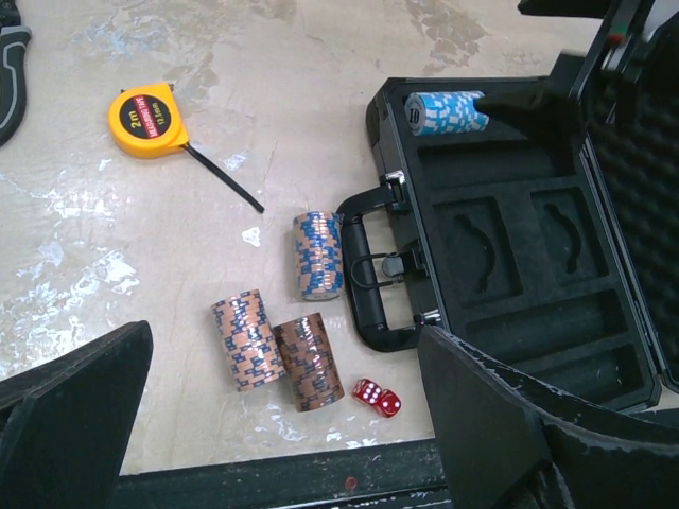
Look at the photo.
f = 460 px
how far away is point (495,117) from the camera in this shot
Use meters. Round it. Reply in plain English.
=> Along the camera's viewing axis, point (495,117) is 0.34m out.
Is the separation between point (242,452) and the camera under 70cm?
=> yep
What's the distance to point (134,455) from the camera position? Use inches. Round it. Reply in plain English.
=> The z-distance from the camera to point (134,455) is 13in.
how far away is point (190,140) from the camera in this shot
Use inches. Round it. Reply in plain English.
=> Seen from the camera, point (190,140) lies at a depth of 15in.
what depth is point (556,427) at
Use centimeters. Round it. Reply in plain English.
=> The estimated depth of point (556,427) from the camera is 7cm.
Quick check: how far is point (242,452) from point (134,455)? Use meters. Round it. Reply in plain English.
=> Point (242,452) and point (134,455) sit about 0.08m from each other.
